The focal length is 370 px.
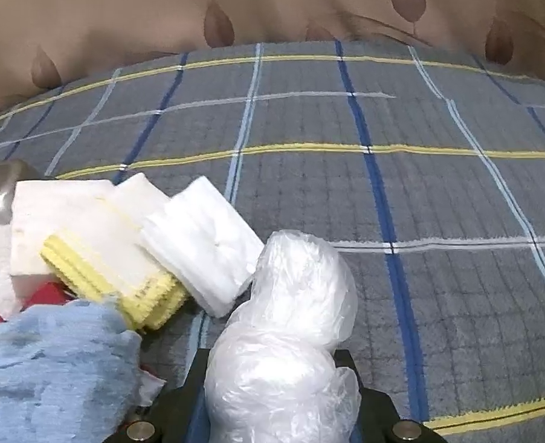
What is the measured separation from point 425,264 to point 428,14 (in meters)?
0.428

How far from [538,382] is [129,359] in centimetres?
19.2

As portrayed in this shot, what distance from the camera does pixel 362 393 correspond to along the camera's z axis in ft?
0.300

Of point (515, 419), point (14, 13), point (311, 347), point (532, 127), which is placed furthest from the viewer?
point (14, 13)

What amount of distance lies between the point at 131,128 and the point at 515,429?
16.03 inches

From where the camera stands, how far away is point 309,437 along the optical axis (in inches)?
3.13

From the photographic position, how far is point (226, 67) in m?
0.449

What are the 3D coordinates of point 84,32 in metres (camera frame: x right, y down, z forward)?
(-0.277, -0.291, 0.454)

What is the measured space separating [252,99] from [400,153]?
17.1cm

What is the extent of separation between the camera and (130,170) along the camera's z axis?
12.10 inches

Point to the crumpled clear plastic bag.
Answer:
(287, 373)

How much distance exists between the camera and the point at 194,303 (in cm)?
19.4

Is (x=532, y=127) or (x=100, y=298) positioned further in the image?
(x=532, y=127)

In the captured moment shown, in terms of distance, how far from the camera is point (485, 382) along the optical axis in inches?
5.58

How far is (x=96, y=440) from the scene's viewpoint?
9.9cm

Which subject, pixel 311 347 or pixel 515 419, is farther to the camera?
pixel 515 419

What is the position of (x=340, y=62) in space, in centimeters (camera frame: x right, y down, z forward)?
(8.5, -20.2, 43.6)

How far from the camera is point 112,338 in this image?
0.130 m
